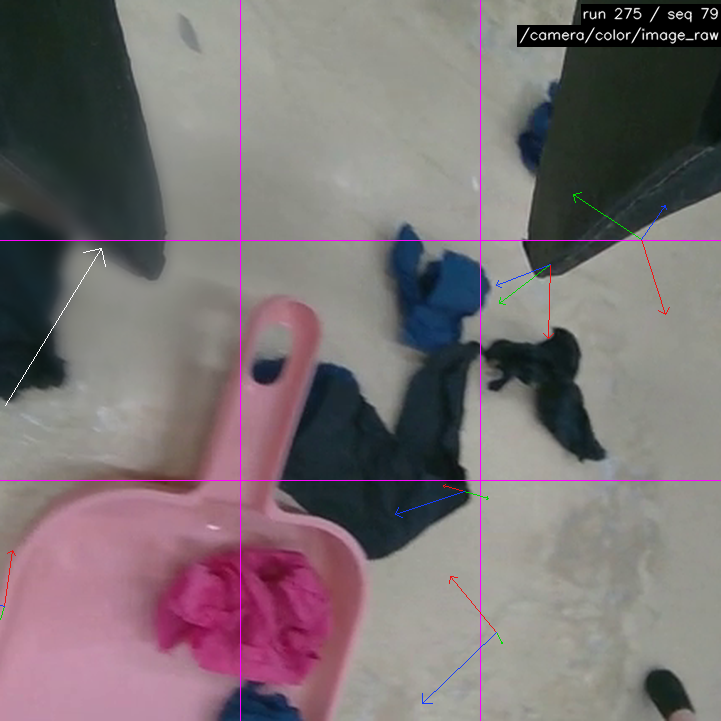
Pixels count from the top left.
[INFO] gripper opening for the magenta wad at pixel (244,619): 5 cm
